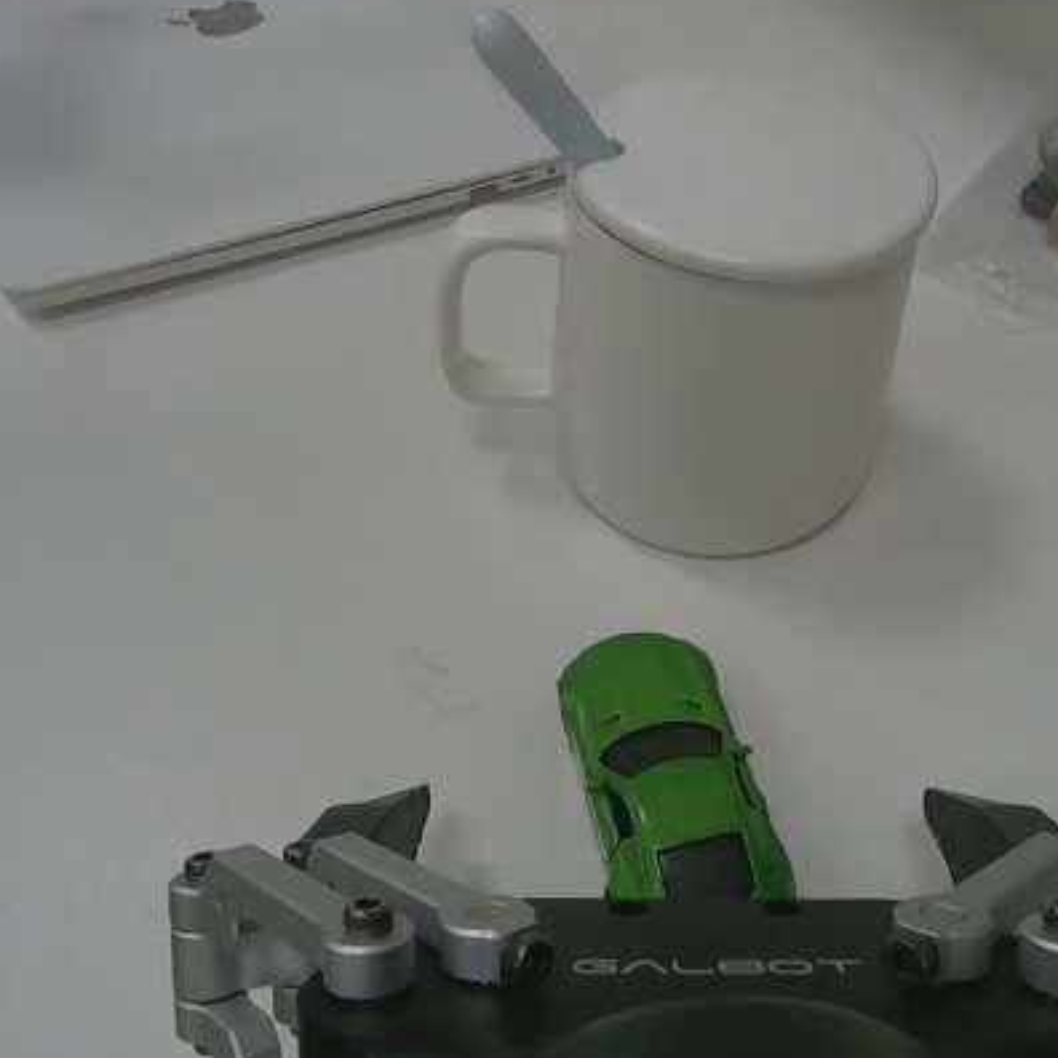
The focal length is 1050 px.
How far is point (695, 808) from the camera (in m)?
0.22
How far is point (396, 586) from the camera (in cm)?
27.9
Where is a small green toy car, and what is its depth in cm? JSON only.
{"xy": [674, 765], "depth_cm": 22.3}
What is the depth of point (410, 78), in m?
0.42
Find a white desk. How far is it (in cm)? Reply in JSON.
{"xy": [191, 615], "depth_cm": 27.2}
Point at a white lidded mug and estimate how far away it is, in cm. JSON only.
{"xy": [722, 351], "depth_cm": 23.6}
